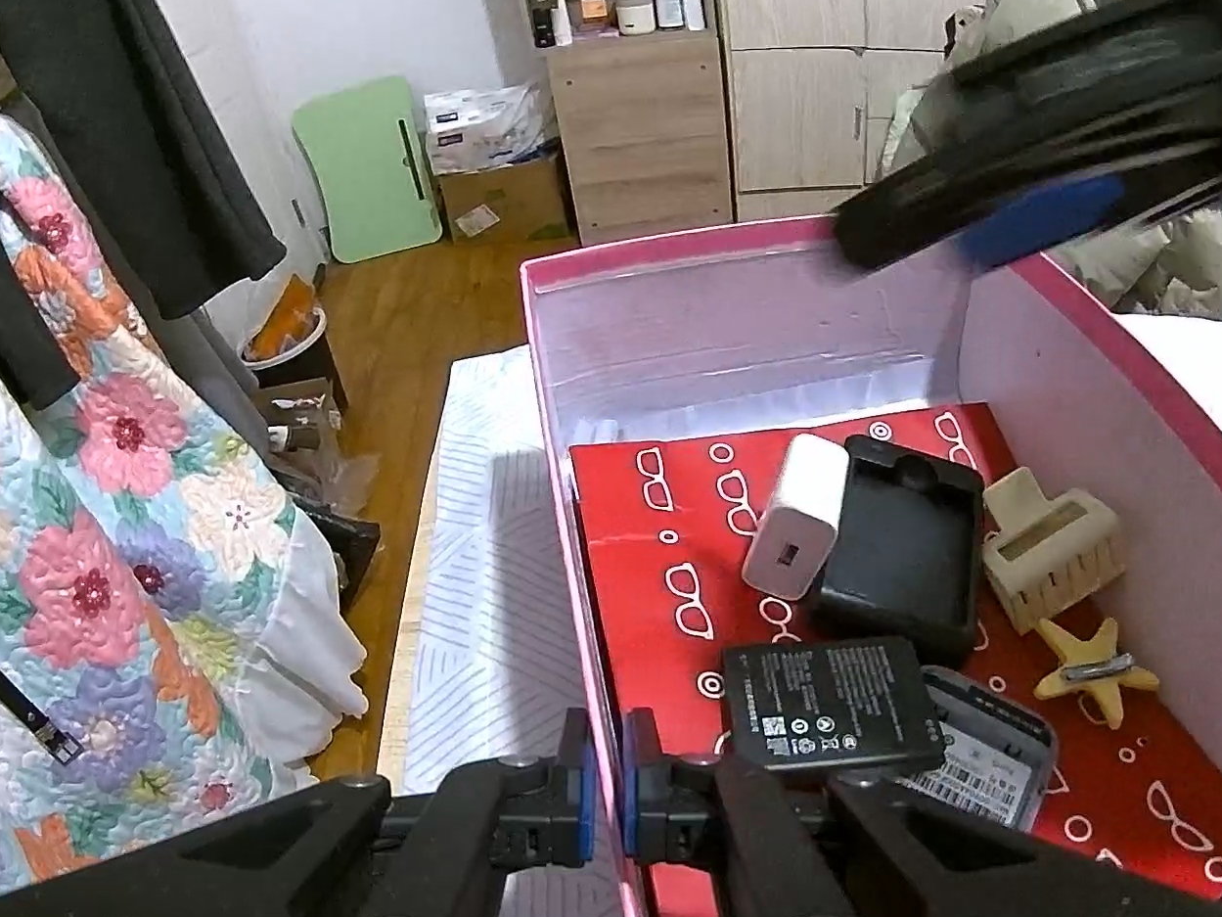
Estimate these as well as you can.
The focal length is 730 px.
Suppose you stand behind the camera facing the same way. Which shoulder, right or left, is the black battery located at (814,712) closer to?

right

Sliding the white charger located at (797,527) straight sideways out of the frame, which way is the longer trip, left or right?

left

